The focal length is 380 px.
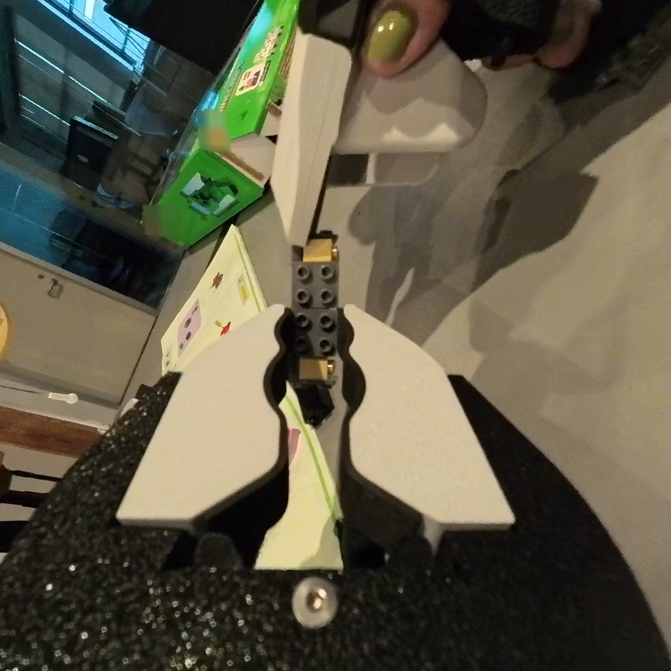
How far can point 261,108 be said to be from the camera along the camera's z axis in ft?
1.045

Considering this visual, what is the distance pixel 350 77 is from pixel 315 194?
0.032m

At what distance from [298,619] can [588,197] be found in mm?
152

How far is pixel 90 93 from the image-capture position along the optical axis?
4.183m

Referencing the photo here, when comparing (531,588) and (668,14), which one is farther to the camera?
(668,14)

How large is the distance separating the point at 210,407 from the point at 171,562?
0.106ft

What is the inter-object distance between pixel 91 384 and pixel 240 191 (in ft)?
11.825

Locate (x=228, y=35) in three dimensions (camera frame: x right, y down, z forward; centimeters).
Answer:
(-31.6, -87.8, 109.6)

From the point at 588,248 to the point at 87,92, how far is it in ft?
18.699

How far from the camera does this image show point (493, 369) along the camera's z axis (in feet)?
0.451

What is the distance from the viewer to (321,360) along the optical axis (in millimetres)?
129

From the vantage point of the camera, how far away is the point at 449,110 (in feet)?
0.374

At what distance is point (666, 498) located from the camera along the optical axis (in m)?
0.094

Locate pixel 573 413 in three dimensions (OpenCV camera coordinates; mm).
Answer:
(68, 22, 115)

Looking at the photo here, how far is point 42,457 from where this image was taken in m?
3.005

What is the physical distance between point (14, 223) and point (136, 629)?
4249 mm

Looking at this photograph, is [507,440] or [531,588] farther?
[507,440]

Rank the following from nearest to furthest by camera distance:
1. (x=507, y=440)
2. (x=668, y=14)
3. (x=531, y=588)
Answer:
(x=531, y=588) → (x=507, y=440) → (x=668, y=14)

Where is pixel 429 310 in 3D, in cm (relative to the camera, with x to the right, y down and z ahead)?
(4.0, -1.1, 16.9)

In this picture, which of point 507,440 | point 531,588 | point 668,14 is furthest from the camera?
point 668,14

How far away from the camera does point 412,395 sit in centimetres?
9.0

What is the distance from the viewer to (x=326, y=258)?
130 millimetres

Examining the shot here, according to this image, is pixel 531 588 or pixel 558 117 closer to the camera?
pixel 531 588
